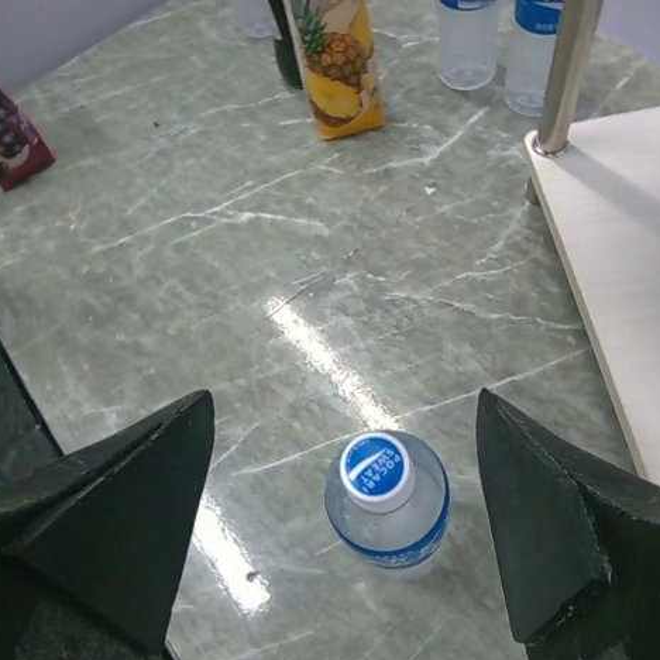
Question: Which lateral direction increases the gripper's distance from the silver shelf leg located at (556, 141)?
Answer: Left

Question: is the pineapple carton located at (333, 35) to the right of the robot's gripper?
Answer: No

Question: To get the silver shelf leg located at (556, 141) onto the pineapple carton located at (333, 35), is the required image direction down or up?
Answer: Up

